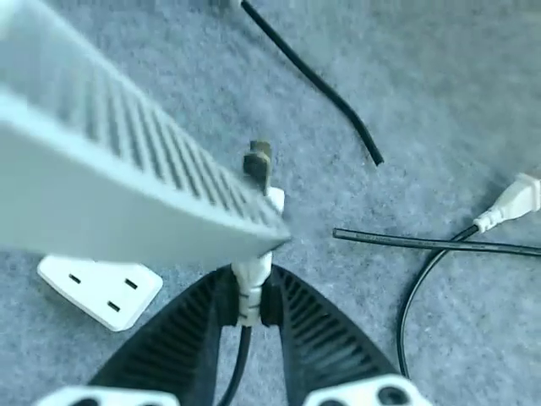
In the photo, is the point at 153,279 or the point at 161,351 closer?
the point at 161,351

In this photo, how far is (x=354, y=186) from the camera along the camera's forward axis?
0.217 m

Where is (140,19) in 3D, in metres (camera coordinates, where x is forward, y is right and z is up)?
(0.227, -0.082, 0.110)

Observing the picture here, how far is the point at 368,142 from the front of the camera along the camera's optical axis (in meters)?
0.221

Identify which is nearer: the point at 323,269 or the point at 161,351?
the point at 161,351

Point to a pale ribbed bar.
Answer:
(128,169)

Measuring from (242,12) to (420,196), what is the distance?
0.155 meters

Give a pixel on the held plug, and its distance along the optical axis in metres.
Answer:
[251, 281], 0.119 metres

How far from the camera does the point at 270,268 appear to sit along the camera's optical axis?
0.402ft

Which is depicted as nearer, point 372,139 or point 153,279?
point 153,279

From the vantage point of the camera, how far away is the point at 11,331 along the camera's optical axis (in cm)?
18.0

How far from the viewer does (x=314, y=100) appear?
22.8 cm

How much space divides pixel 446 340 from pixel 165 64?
0.218 m

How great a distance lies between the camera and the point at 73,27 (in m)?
0.222

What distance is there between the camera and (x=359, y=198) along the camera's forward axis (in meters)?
0.216

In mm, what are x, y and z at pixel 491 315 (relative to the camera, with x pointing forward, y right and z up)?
(208, 115, -61)

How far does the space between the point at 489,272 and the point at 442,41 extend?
0.487ft

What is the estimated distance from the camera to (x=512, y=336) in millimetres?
206

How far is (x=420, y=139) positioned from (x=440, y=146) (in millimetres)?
13
